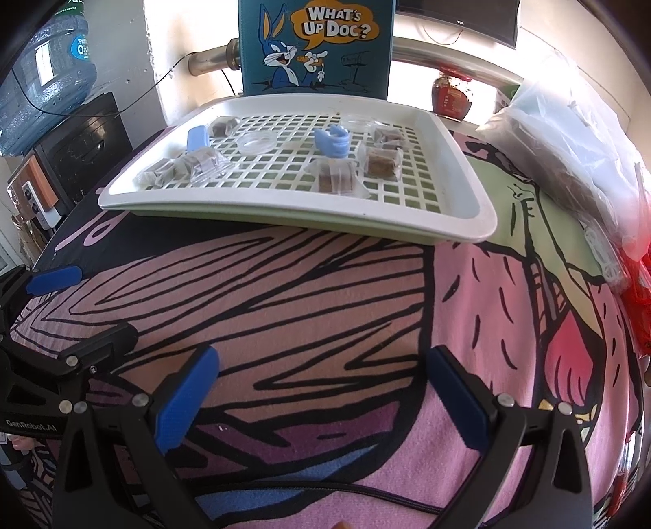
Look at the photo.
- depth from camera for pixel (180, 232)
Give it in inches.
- 6.3 in.
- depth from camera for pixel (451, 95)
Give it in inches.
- 12.1 in.
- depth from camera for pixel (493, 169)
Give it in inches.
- 8.8 in.
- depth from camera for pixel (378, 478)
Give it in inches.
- 3.0 in.
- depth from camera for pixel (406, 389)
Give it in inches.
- 3.9 in.
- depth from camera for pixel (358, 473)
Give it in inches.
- 3.1 in.
